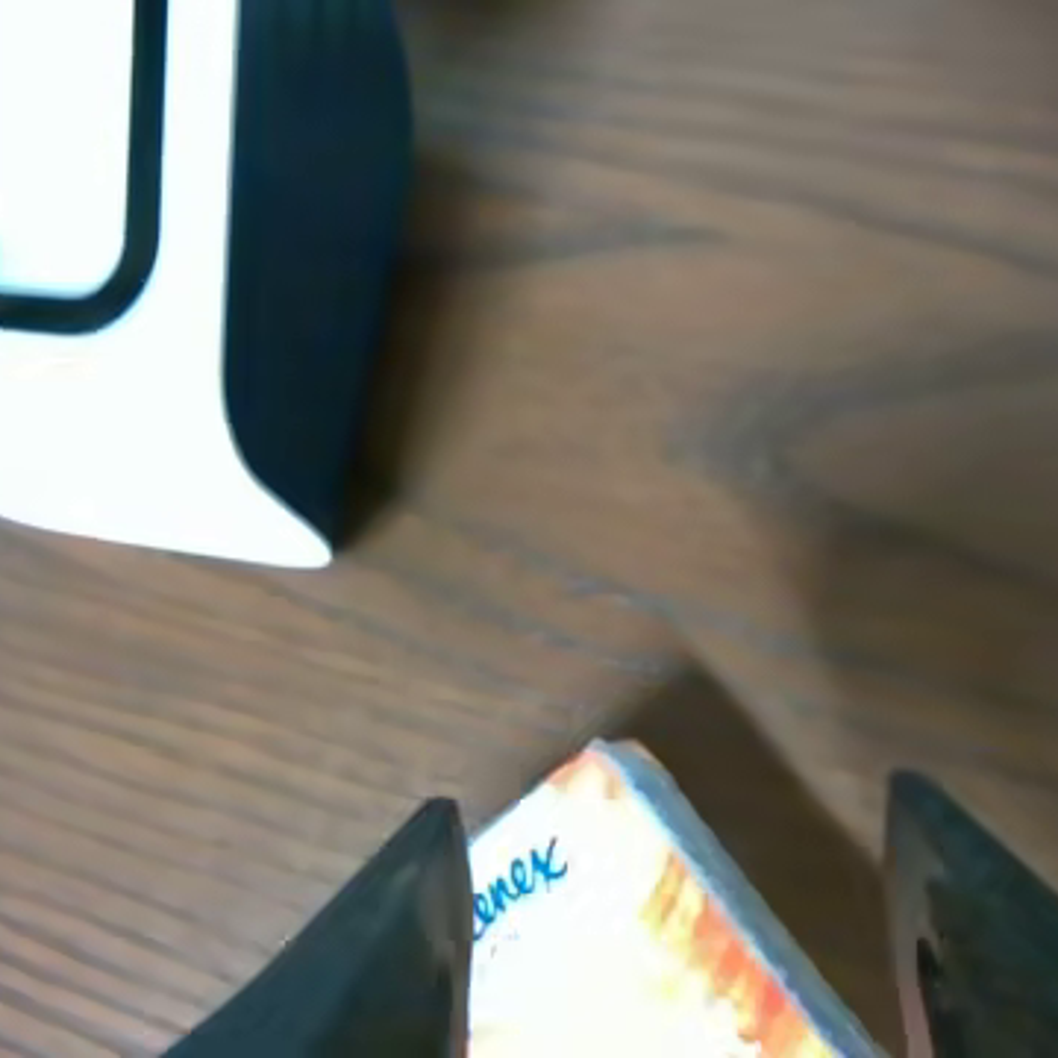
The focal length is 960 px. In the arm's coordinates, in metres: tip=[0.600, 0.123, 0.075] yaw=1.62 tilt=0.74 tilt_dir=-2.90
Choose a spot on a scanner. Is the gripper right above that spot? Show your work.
Scanner: pixel (45, 265)
Spot straight below the gripper: (711, 853)
Error right in the image ≈ -0.090 m
Error up in the image ≈ 0.081 m
Image right, in the arm's axes = (cos(yaw), sin(yaw)) = (cos(1.62), sin(1.62)) = (-0.049, 0.999)
Image up, in the arm's axes = (-sin(yaw), cos(yaw)) = (-0.999, -0.049)
Move = error right × image right + error up × image up = -0.090 × (-0.049, 0.999) + 0.081 × (-0.999, -0.049) = (-0.077, -0.094) m
Target = tip + move = (0.600, 0.123) + (-0.077, -0.094) = (0.523, 0.029) m
Distance to move = √((-0.077)² + (-0.094)²) = 0.122 m
Lined up (within 0.02 m)? 0.122 ≥ 0.02, so no
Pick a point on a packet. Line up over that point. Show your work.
Packet: pixel (636, 941)
Spot straight below the gripper: (711, 853)
Error right in the image ≈ -0.010 m
Error up in the image ≈ -0.012 m
Image right, in the arm's axes = (cos(yaw), sin(yaw)) = (cos(1.62), sin(1.62)) = (-0.049, 0.999)
Image up, in the arm's axes = (-sin(yaw), cos(yaw)) = (-0.999, -0.049)
Move = error right × image right + error up × image up = -0.010 × (-0.049, 0.999) + (-0.012) × (-0.999, -0.049) = (0.012, -0.009) m
Target = tip + move = (0.600, 0.123) + (0.012, -0.009) = (0.612, 0.114) m
Distance to move = √(0.012² + (-0.009)²) = 0.015 m
Lined up before the move (within 0.02 m)? 0.015 < 0.02, so yes
